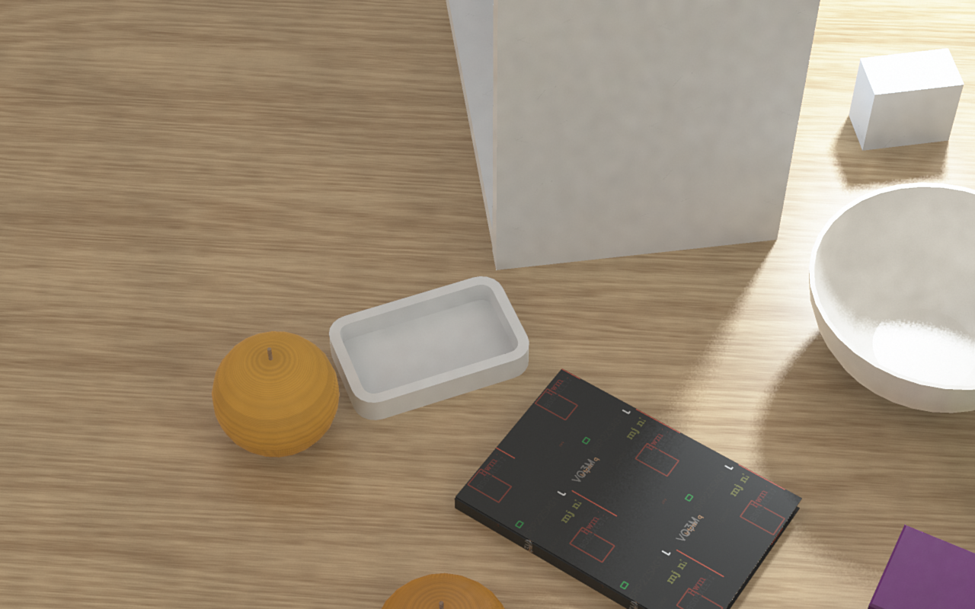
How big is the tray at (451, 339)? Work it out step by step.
True span ≈ 12.6 cm
Opposite edges: (340, 374), (518, 319)
Span in the image = √((518 − 340)² + (374 − 319)²) = 186 px
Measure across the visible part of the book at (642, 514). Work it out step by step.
True span ≈ 18.2 cm
Opposite edges: (503, 439), (753, 574)
Span in the image = √((753 − 503)² + (574 − 439)²) = 284 px
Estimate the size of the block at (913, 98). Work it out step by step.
True span ≈ 8.0 cm
Opposite edges: (850, 105), (960, 93)
Span in the image = √((960 − 850)² + (105 − 93)²) = 111 px
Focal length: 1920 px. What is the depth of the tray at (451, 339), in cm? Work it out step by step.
Distance = focal length × true span ÷ span in the image = 1920 × 12.6 ÷ 186 = 130.1 cm
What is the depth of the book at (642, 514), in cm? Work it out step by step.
Distance = focal length × true span ÷ span in the image = 1920 × 18.2 ÷ 284 = 123.0 cm
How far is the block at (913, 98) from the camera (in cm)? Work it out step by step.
Distance = focal length × true span ÷ span in the image = 1920 × 8.0 ÷ 111 = 138.4 cm
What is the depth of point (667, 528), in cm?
119.7
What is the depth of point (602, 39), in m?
1.187
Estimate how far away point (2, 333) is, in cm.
130.9
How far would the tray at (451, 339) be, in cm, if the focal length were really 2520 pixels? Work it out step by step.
Distance = focal length × true span ÷ span in the image = 2520 × 12.6 ÷ 186 = 170.7 cm
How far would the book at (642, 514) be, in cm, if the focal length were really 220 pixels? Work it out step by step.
Distance = focal length × true span ÷ span in the image = 220 × 18.2 ÷ 284 = 14.1 cm
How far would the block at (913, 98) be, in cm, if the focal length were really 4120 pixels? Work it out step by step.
Distance = focal length × true span ÷ span in the image = 4120 × 8.0 ÷ 111 = 296.9 cm
